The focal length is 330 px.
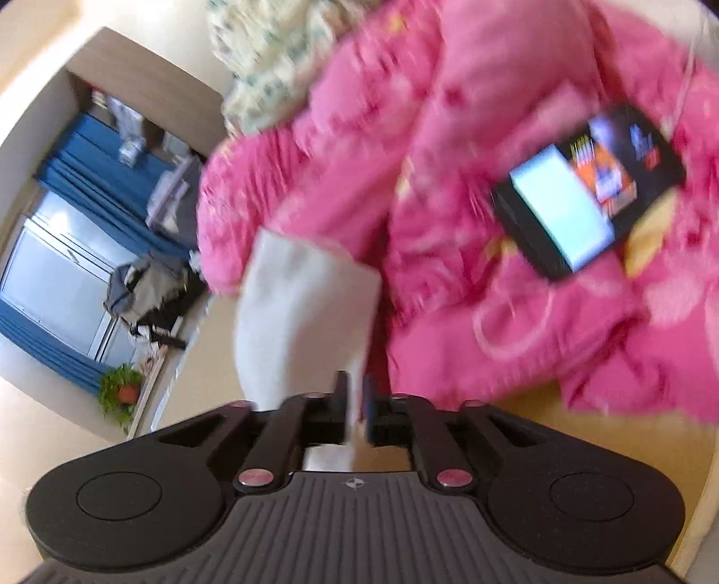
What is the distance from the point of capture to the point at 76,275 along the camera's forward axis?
2125 millimetres

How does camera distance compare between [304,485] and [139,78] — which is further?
[139,78]

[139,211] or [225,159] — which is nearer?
[225,159]

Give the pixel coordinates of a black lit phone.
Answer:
[589,189]

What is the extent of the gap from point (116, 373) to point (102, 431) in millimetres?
492

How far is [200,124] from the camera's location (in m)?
1.89

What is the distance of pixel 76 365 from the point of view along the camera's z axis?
2044 mm

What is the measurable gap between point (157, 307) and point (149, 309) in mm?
68

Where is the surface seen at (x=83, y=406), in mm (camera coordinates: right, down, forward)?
(-2128, 733, 1862)

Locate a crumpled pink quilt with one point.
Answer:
(450,180)

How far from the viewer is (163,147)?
6.813ft

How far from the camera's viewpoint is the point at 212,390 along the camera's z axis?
29.40 inches

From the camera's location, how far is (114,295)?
192.8cm

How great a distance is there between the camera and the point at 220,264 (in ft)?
3.13

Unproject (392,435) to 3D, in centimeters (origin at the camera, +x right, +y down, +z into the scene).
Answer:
(1.0, 3.7, 9.4)

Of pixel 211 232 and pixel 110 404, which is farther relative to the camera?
pixel 110 404

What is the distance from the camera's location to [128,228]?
7.387ft

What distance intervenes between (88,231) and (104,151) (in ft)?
2.46

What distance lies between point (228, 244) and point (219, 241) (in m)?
0.05
